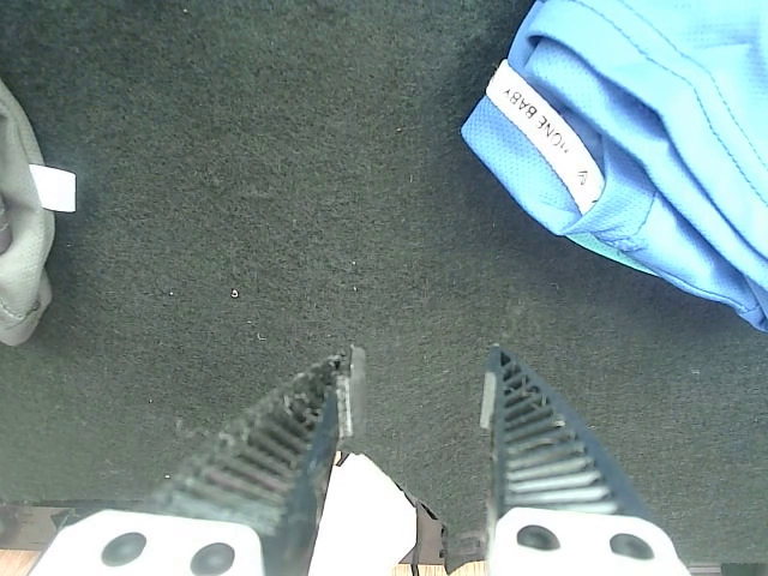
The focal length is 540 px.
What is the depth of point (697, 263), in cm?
17.5
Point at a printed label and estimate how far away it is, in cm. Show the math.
Location: (561, 147)
Edges: (497, 72), (598, 197)
Size in the image = √((598 − 497)² + (197 − 72)²) = 161 px
Physical size ≈ 4.9 cm
Depth = focal length × physical size ÷ size in the image = 540 × 4.9 ÷ 161 = 16.4 cm
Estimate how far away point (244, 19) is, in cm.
18.7
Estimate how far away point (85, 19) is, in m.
0.190
